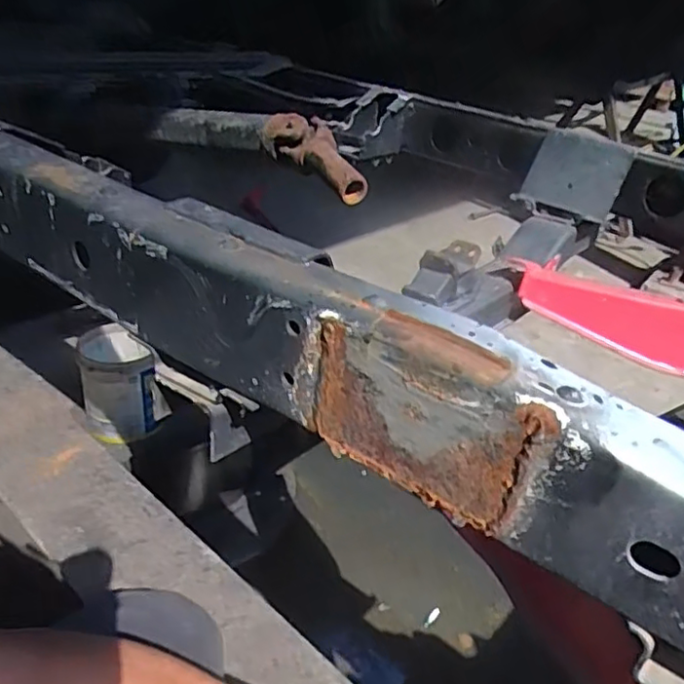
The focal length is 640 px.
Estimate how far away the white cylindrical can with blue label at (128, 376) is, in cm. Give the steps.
Endpoints: (102, 325), (135, 441)
Real size ≈ 17.0 cm
Size in pixels = sqrt((135 - 102)^2 + (441 - 325)^2) = 121 px
Depth = focal length * real size / size in pixels = 640 * 17.0 / 121 = 89.9 cm
